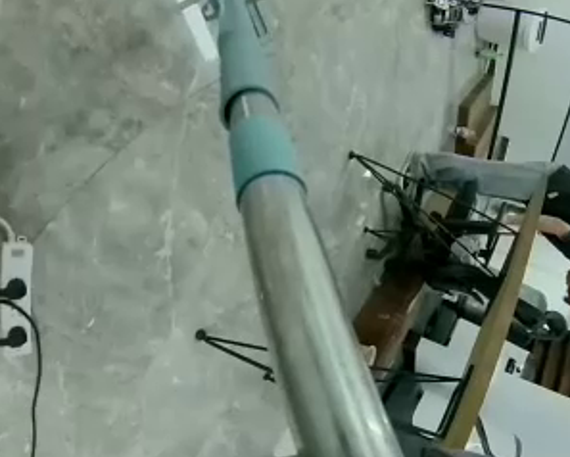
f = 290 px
Q1. Tell me the distance from the viewpoint to pixel (x=148, y=350).
A) 1038 mm
B) 1496 mm
C) 720 mm
A1. C

Q2. Tell me the distance from the viewpoint to pixel (x=200, y=340).
A) 1555 mm
B) 458 mm
C) 843 mm
A2. C

Q3. Tell me the distance from the viewpoint to pixel (x=225, y=258).
A) 859 mm
B) 398 mm
A3. A

Q4. Tell me the distance from the viewpoint to pixel (x=555, y=363).
A) 2084 mm
B) 644 mm
C) 1158 mm
A4. A

Q5. Tell me the distance from the viewpoint to pixel (x=285, y=75).
A) 845 mm
B) 555 mm
C) 1285 mm
D) 365 mm
A5. A

